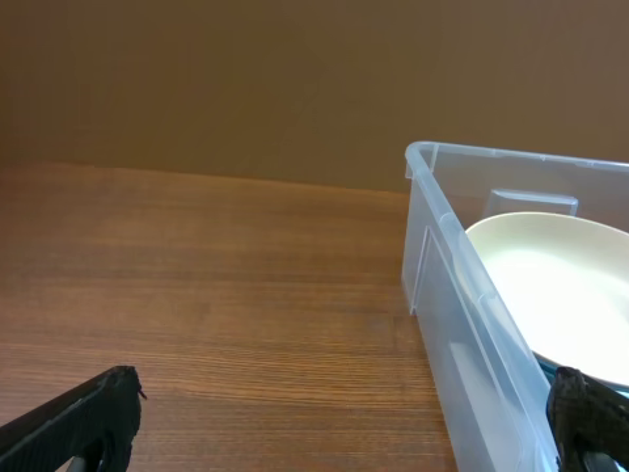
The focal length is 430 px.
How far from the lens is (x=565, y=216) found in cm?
38.4

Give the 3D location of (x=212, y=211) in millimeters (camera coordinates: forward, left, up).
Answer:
(530, 123, 29)

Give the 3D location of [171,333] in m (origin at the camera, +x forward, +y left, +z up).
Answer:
(0.348, 0.114, -0.078)

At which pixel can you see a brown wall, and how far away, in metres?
(254,79), 0.553 metres

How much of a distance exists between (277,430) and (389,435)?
0.074 m

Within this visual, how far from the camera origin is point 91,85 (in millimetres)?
566

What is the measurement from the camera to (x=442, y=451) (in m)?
0.269

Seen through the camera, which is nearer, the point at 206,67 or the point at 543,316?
the point at 543,316

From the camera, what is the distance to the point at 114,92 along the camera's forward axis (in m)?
0.568

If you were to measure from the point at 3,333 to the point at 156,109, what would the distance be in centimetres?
34.2

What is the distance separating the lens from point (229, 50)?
1.760 feet

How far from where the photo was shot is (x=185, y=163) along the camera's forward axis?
2.020 ft

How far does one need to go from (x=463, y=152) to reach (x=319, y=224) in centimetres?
20.0

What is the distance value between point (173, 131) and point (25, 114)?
192mm

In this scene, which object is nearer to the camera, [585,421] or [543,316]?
[585,421]

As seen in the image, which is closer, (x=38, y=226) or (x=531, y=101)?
(x=38, y=226)

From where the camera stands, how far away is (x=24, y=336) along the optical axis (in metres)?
0.336

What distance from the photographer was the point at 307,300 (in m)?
0.395
